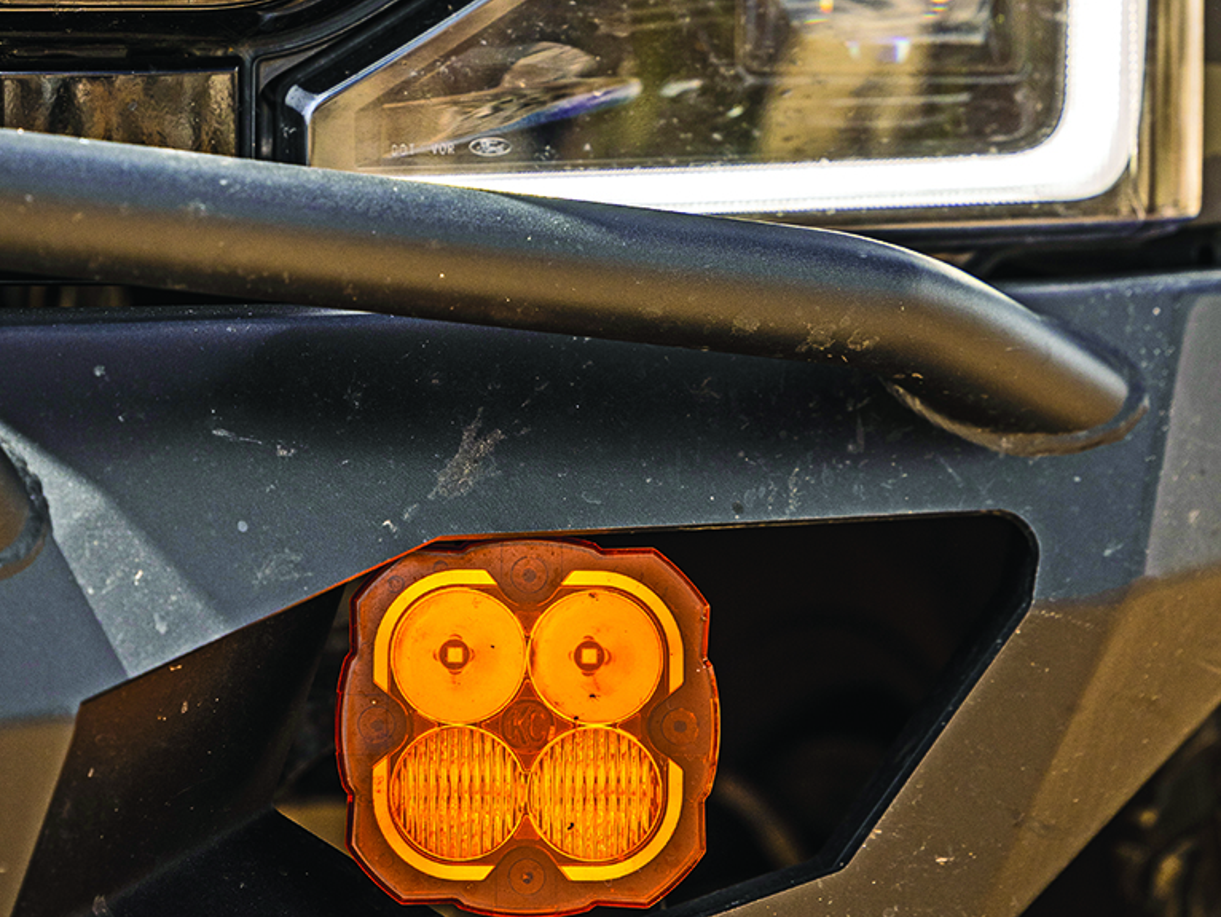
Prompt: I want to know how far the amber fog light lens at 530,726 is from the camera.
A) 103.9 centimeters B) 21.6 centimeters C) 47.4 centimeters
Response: A) 103.9 centimeters

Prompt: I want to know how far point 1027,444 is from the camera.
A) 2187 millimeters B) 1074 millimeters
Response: B) 1074 millimeters

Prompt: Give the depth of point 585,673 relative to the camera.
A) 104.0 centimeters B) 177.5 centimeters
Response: A) 104.0 centimeters

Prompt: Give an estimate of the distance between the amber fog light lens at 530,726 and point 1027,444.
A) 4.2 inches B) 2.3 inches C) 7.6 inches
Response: C) 7.6 inches

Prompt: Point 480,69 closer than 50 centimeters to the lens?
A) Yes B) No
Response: B) No

